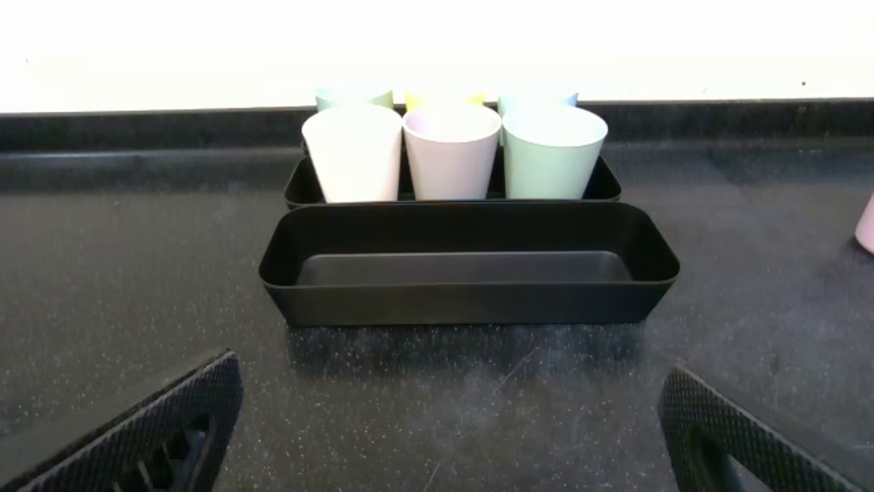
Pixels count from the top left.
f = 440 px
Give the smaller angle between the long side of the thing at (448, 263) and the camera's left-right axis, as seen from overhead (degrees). 0
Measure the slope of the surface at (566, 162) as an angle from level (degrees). 81
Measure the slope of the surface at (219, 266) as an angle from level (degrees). 0
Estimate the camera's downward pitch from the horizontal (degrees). 39
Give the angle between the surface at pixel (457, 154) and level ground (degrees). 80
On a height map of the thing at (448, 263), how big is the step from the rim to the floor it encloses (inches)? 1.7
